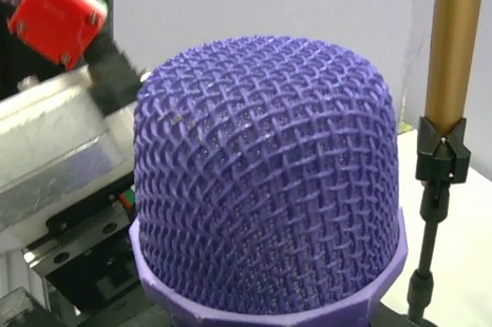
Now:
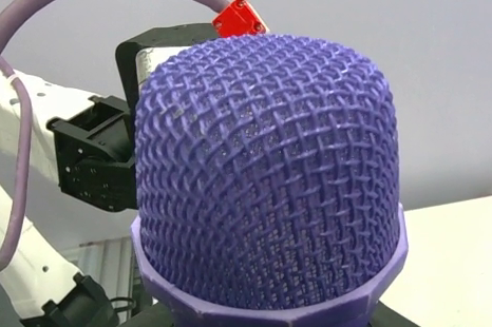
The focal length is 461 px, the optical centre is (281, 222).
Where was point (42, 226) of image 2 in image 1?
out of view
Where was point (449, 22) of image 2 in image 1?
out of view
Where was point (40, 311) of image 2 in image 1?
out of view
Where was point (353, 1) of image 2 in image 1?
out of view
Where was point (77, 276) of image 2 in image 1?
out of view
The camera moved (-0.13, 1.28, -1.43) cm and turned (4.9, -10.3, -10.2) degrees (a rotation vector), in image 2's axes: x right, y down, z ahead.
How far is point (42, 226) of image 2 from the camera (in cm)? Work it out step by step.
Same point in image 1: out of view, so can't triangulate
Estimated depth ≈ 79.5 cm
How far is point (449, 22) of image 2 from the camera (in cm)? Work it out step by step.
Same point in image 1: out of view, so can't triangulate
Estimated depth ≈ 73.1 cm
